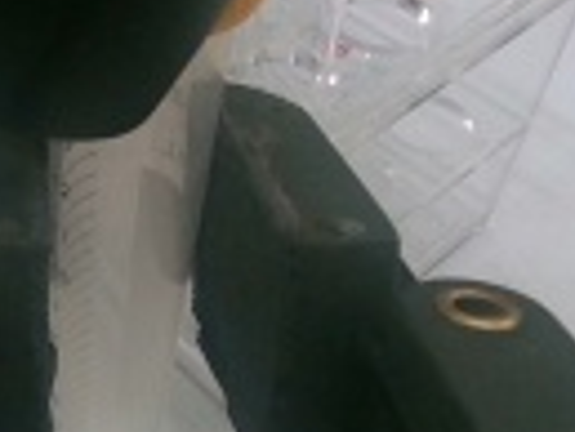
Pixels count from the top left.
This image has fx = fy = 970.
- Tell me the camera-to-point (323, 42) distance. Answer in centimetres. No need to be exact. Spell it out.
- Sixteen centimetres.
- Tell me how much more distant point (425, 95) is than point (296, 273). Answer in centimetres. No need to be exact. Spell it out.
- Eight centimetres.
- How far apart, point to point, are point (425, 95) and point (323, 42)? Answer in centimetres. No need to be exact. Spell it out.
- Two centimetres.
